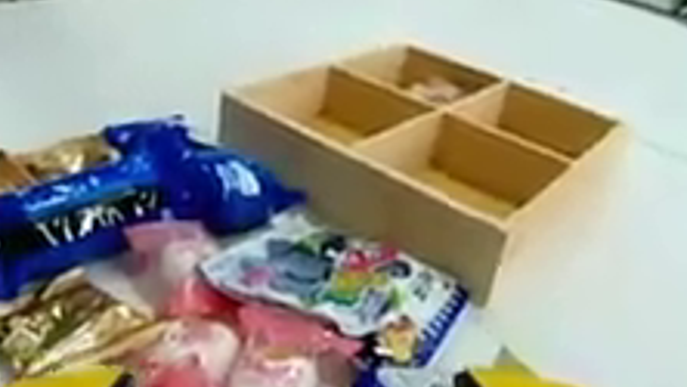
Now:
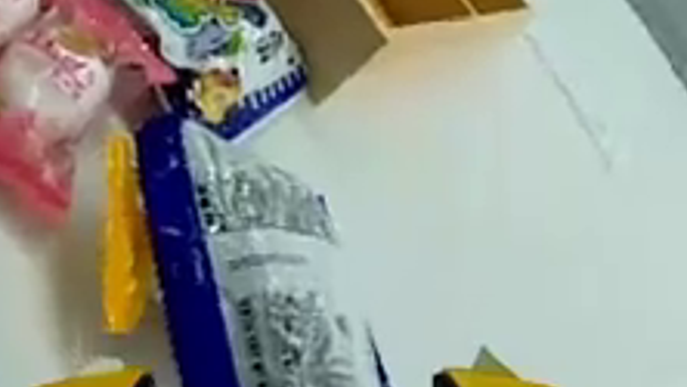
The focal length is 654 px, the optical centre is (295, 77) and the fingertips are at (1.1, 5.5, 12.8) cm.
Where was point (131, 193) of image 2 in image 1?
out of view
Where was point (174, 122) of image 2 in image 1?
[372, 374]
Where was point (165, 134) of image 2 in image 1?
[370, 385]
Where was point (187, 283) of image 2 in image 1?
out of view
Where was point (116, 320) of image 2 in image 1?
out of view
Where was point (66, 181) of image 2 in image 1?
out of view
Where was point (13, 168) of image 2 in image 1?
out of view
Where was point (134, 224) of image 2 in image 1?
out of view
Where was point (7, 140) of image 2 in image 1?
out of view
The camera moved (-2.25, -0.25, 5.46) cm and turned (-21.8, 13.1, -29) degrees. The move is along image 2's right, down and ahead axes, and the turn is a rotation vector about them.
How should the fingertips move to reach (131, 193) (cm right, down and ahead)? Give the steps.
Match in image 1: out of view, so can't triangulate
Depth ≈ 16.0 cm
Right of the camera = (x - centre x) × depth / focal length = (131 - 295) × 16.0 / 654 = -4.0 cm
Down from the camera = (y - centre y) × depth / focal length = (193 - 77) × 16.0 / 654 = 2.8 cm
From the fingertips = (right, down, depth) - fingertips = (-4.0, 2.8, 16.0) - (1.1, 5.5, 12.8) = (-5.1, -2.7, 3.2) cm
Between the fingers? no
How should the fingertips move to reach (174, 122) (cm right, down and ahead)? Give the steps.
Match in image 1: (372, 374)
Lens distortion: too large to triangulate
Depth ≈ 16.6 cm
Right of the camera = (x - centre x) × depth / focal length = (174 - 295) × 16.6 / 654 = -3.1 cm
Down from the camera = (y - centre y) × depth / focal length = (122 - 77) × 16.6 / 654 = 1.1 cm
From the fingertips = (right, down, depth) - fingertips = (-3.1, 1.1, 16.6) - (1.1, 5.5, 12.8) = (-4.2, -4.4, 3.8) cm
Between the fingers? no
